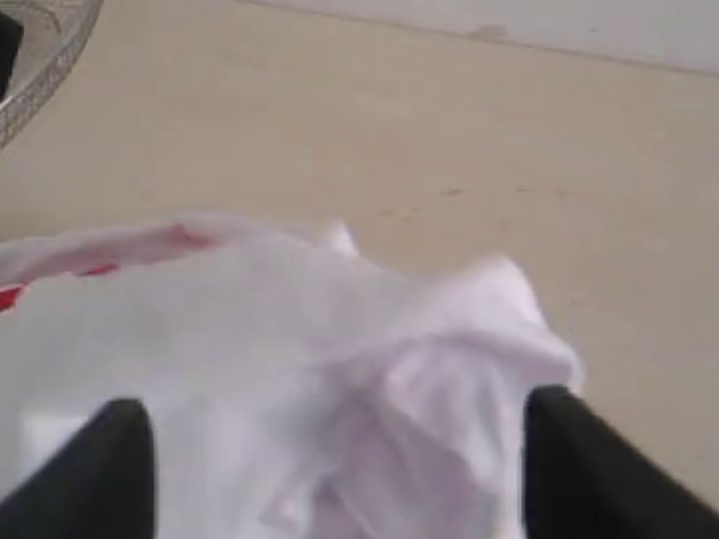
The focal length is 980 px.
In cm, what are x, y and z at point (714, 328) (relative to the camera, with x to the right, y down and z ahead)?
(15.1, 2.5, 42.7)

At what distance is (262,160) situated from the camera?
515 millimetres

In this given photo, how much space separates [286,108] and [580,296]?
19.8 centimetres

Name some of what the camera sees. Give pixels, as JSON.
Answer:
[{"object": "bunched cloth", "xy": [444, 420]}]

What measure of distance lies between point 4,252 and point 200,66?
0.170 metres

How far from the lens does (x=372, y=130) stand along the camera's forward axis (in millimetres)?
524

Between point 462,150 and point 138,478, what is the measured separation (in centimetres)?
41.8

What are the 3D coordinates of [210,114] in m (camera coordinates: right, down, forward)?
(-0.083, -0.086, 0.542)

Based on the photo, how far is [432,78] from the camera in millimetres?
549

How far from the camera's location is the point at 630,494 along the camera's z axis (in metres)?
0.093

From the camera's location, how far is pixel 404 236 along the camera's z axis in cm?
47.3

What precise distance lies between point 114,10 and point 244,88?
0.408ft

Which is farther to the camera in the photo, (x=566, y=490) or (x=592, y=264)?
(x=592, y=264)

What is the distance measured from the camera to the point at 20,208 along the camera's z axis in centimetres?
50.4

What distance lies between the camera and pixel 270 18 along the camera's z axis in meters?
0.599

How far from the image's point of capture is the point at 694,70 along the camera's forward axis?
533 millimetres

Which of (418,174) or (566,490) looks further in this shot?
(418,174)
